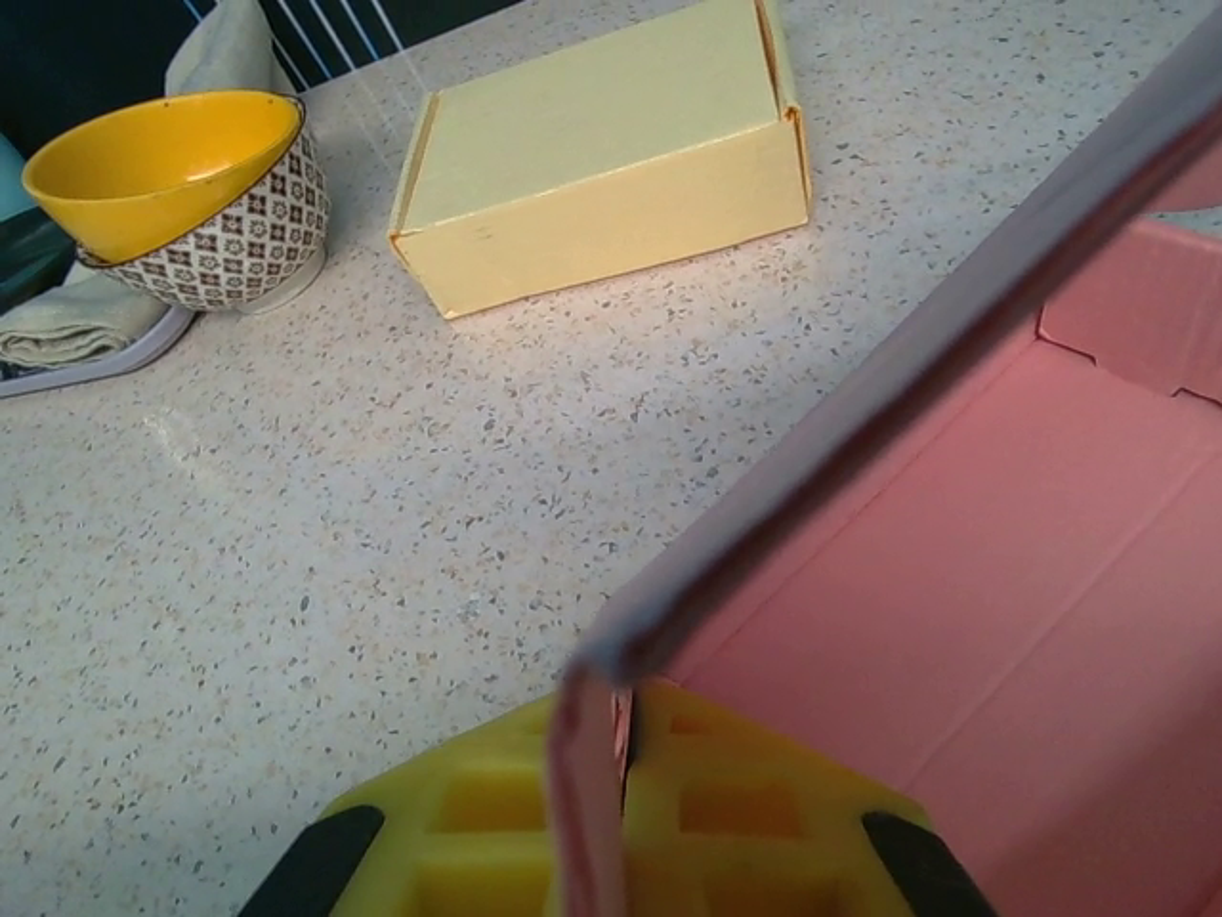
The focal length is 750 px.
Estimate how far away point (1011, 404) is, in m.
0.193
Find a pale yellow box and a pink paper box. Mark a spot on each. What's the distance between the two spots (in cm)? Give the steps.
Pale yellow box: at (638, 148), depth ≈ 25.3 cm
Pink paper box: at (957, 587), depth ≈ 17.2 cm
Difference in the image plane ≈ 15.3 cm
Depth difference = 25.3 - 17.2 = 8.1 cm
Distance = sqrt(difference in the image plane^2 + depth difference^2) = sqrt(15.3^2 + 8.1^2) = 17.3 cm
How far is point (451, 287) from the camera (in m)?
0.289
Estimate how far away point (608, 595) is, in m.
0.208
